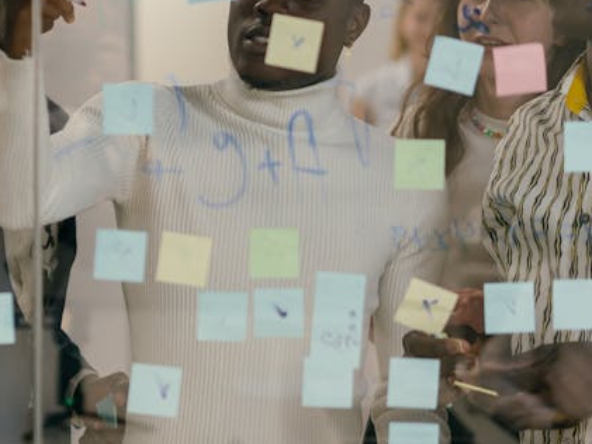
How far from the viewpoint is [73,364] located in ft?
6.73

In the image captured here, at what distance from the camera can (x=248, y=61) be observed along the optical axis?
6.66 feet

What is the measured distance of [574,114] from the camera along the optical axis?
207cm

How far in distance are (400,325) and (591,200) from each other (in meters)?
0.33

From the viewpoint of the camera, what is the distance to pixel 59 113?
2.01m

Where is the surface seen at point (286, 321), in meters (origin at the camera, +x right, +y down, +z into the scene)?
(-0.02, 0.15, 2.07)

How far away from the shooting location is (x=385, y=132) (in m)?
2.08

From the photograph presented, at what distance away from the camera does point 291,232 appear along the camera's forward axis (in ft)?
6.72

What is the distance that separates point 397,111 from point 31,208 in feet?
1.86

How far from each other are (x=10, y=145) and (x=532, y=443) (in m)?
0.89

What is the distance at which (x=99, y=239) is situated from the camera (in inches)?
79.9

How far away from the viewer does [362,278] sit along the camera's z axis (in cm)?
208

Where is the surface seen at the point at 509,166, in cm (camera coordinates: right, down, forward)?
(32, -8, 210)

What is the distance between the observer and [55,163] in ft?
6.52

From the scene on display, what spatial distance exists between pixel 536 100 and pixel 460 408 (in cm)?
48

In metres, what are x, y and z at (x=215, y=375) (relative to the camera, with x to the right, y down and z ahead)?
(-0.12, 0.23, 2.03)

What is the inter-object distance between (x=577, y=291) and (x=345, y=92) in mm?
447

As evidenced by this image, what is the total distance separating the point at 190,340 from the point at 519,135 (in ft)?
1.90
